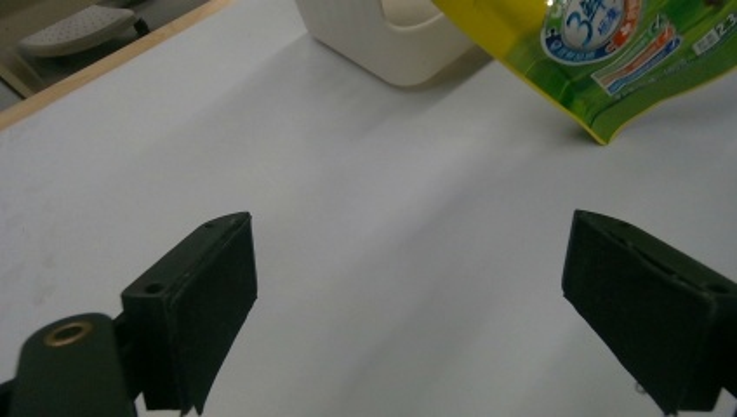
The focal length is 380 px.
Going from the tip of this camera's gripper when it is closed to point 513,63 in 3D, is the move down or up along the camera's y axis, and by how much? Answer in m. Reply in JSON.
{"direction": "up", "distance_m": 0.077}

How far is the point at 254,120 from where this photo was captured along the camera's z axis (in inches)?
10.43

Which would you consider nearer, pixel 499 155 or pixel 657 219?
pixel 657 219

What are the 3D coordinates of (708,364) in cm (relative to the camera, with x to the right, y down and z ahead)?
(5.6, 2.6, 6.2)

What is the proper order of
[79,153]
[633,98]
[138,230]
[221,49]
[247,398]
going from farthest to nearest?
[221,49], [79,153], [138,230], [633,98], [247,398]

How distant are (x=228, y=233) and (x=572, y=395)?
0.146 meters

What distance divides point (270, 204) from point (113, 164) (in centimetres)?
12.8

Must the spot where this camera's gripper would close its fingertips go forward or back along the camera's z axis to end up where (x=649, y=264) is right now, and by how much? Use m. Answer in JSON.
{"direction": "back", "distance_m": 0.043}

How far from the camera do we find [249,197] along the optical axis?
22.7cm

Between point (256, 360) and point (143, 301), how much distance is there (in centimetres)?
12.5

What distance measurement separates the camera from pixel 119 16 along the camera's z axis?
1.456 metres

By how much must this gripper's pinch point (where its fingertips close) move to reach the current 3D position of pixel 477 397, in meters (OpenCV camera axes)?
(0.034, 0.069, 0.039)

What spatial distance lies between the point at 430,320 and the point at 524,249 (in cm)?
5.9

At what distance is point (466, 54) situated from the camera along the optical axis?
0.273m

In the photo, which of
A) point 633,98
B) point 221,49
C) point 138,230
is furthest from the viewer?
point 221,49

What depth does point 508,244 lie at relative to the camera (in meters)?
0.188

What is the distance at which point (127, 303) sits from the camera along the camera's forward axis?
0.206 feet

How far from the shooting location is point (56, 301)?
0.205m

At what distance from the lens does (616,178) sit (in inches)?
7.88

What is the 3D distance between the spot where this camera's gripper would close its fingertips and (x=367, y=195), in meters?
0.104

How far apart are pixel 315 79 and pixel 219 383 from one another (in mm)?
210

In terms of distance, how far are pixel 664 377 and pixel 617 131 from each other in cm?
17.7

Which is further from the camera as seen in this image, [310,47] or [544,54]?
[310,47]

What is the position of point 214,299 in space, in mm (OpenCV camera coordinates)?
(-31, 18, 76)

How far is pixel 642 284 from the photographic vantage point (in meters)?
0.072

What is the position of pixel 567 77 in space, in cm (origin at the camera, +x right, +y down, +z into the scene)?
(9.9, -6.6, 18.7)
